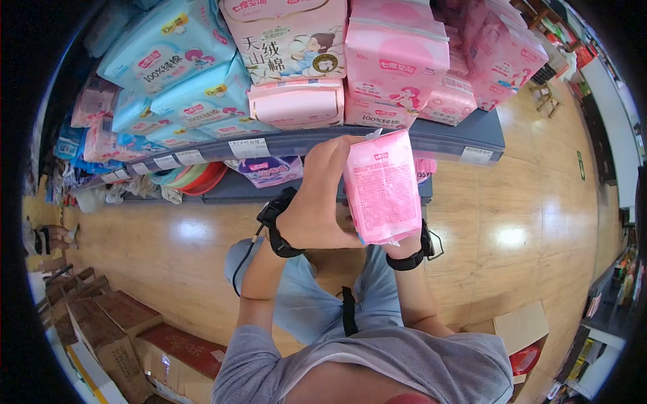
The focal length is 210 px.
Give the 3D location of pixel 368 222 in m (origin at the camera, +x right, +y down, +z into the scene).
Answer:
(0.030, 0.009, 0.197)

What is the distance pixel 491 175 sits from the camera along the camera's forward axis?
31.74 inches

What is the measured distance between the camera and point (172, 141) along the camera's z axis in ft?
0.827

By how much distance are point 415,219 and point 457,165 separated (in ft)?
2.609

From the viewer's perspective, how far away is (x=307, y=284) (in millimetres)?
487

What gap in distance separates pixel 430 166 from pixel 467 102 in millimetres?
326

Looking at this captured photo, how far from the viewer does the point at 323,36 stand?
0.398 feet

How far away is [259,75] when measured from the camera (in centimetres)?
16.0

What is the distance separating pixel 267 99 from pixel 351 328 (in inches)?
18.80

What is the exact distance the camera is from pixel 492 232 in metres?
0.786

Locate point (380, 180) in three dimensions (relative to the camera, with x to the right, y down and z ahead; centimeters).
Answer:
(4.0, -3.0, 18.4)

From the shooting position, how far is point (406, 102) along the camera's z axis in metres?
0.184

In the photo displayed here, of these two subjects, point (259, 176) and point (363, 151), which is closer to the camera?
point (363, 151)

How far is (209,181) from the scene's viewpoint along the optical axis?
65.2 cm

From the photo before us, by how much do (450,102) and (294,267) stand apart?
468mm

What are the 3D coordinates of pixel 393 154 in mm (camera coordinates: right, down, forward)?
(52, -54, 179)

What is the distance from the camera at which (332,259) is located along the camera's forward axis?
0.828m

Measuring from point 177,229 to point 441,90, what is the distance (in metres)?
1.241

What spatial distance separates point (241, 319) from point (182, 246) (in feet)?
2.796
